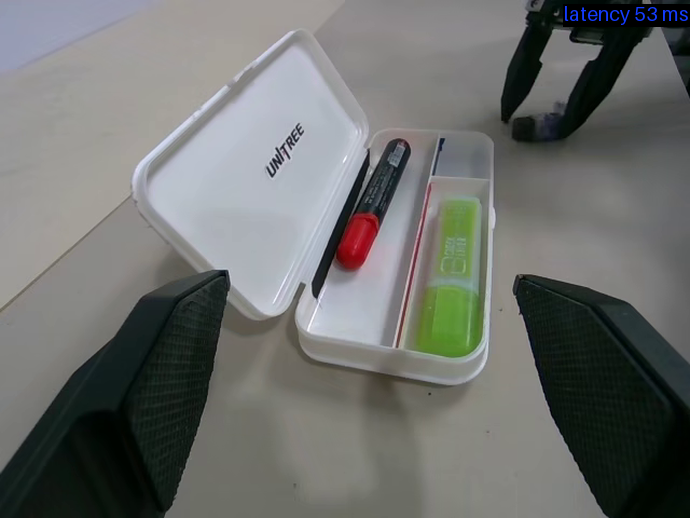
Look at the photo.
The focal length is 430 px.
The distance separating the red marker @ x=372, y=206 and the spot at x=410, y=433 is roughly 12.9 cm.
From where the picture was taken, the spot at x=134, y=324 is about 7.1 cm away.
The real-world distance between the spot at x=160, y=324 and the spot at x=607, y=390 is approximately 7.4 cm.
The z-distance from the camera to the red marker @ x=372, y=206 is 25.1 cm.
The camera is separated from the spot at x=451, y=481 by 15.6 cm.
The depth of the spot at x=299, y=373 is 19.6 cm.
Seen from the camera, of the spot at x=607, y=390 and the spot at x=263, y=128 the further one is the spot at x=263, y=128.
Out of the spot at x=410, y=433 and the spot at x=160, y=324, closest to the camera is the spot at x=160, y=324.
